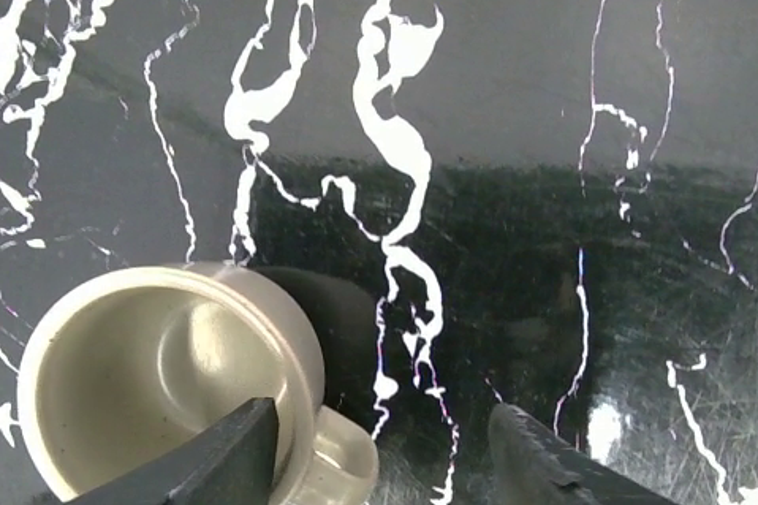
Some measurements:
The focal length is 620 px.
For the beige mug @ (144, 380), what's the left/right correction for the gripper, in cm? 6.7 cm to the left
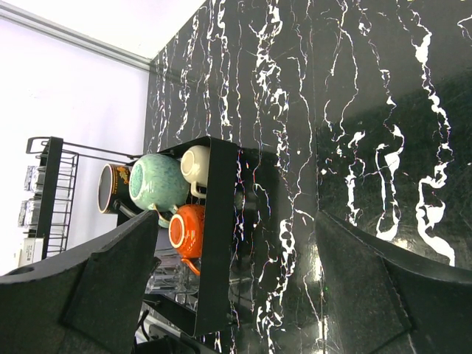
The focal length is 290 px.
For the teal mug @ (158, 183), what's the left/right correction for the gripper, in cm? 13.3 cm to the left
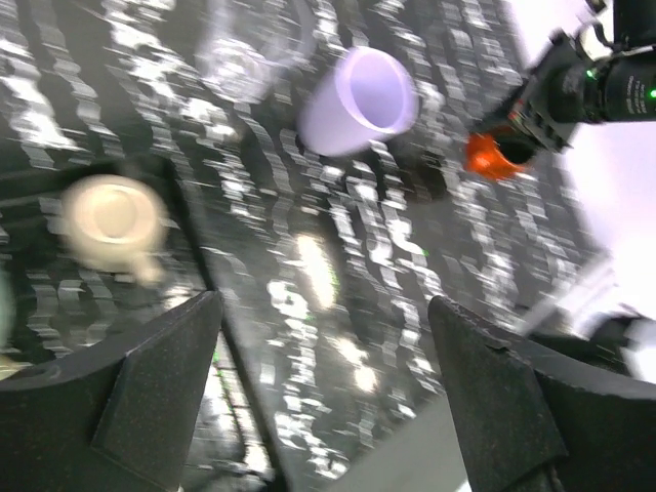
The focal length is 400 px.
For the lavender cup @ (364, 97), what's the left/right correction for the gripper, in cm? 3.5 cm to the right
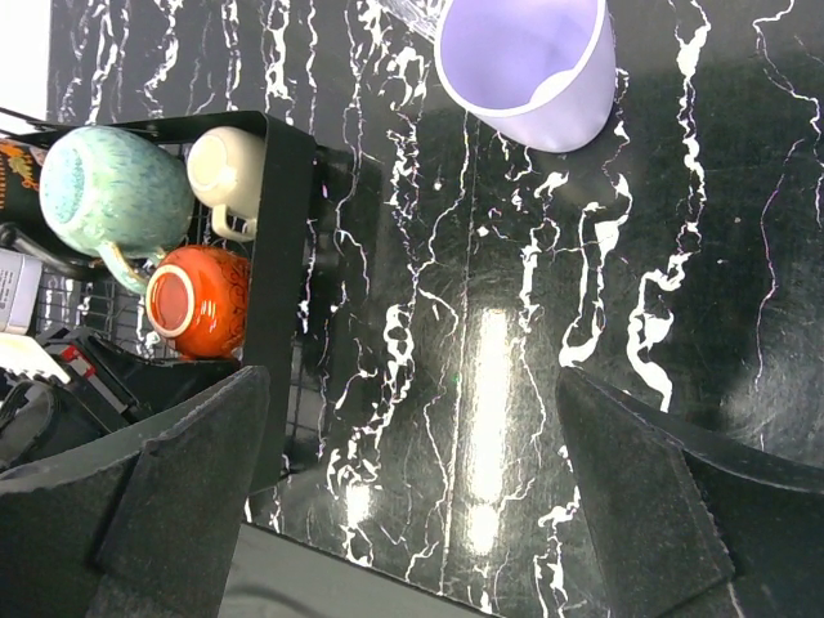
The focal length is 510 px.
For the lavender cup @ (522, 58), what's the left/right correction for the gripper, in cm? 6.2 cm to the right
